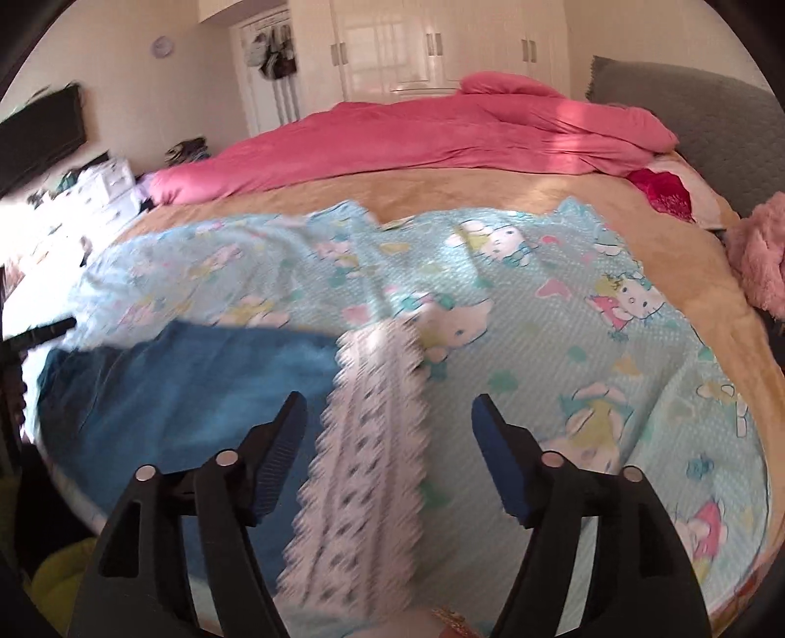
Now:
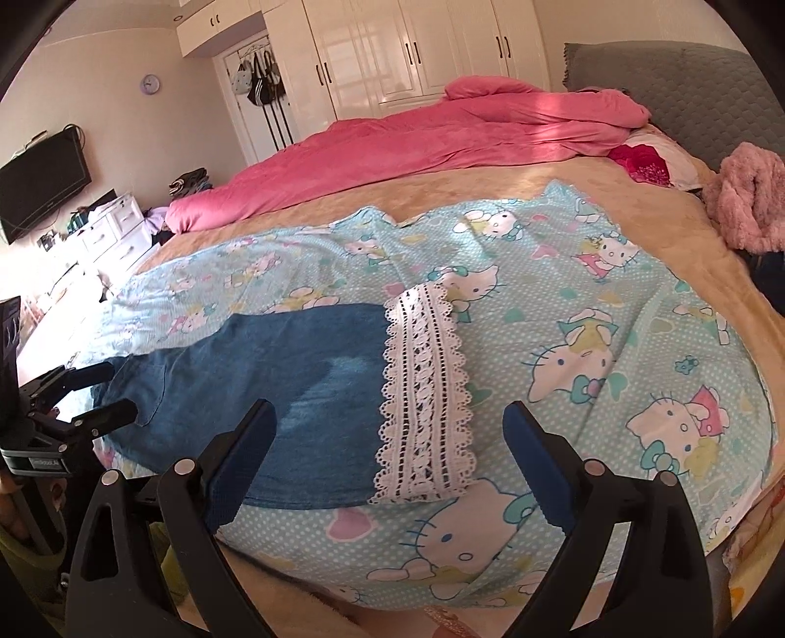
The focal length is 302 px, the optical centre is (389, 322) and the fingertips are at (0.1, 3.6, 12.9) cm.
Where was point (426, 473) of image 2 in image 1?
[344, 599]
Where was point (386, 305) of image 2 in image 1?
[341, 341]
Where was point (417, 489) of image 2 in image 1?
[326, 614]
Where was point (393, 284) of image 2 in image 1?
[357, 306]
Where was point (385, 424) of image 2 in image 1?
[304, 515]
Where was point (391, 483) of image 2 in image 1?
[295, 592]
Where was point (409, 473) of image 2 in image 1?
[320, 589]
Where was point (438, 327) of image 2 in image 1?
[396, 388]
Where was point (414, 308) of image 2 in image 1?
[373, 353]
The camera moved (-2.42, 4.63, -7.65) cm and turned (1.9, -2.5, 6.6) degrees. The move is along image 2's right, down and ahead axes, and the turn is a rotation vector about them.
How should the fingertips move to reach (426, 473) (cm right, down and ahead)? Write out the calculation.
Same point in image 1: (344, 599)
Lens distortion: too large to triangulate
Estimated depth ≈ 16.9 cm
Right of the camera ≈ 2.3 cm
Down from the camera ≈ 9.3 cm
Offset = (right, down, depth) − fingertips = (2.3, 9.3, 16.9) − (0.1, 3.6, 12.9) = (2.2, 5.7, 4.0) cm
If I closed now, would that point be between the fingertips? no
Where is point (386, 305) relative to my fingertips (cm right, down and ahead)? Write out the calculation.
Same point in image 1: (341, 341)
Lens distortion: small
Corrected for the turn = (341, 341) rotated by (-1.9, 2.5, -6.6) degrees = (357, 356)
Parallax in y = 356 − 305 = 51 px
Pixels from centre = 356 − 322 = 34 px
Depth = (focal length × move down − pixels from centre × move ahead) ÷ parallax = (302 × 4.63 − 34 × (-7.65)) ÷ 51 = (1398.26 − (-260.1)) ÷ 51 = 1658.36 ÷ 51 = 32.5 cm
Right of the camera = (x − centre x) × depth ÷ focal length = (386 − 389) × 32.5 ÷ 302 = -0.3 cm
Down from the camera = (y − centre y) × depth ÷ focal length = (305 − 322) × 32.5 ÷ 302 = -1.8 cm
Offset = (right, down, depth) − fingertips = (-0.3, -1.8, 32.5) − (0.1, 3.6, 12.9) = (-0.4, -5.4, 19.6) cm
If I closed now, would that point be between the fingertips? no
